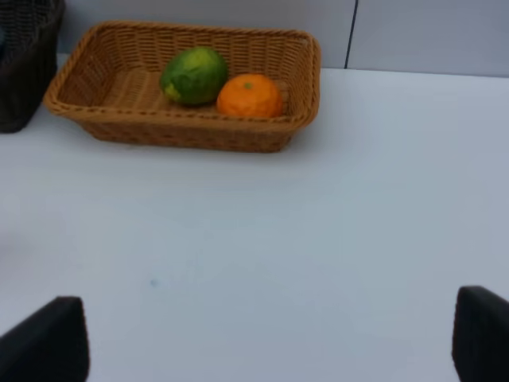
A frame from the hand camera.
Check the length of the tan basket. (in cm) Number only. 30.0
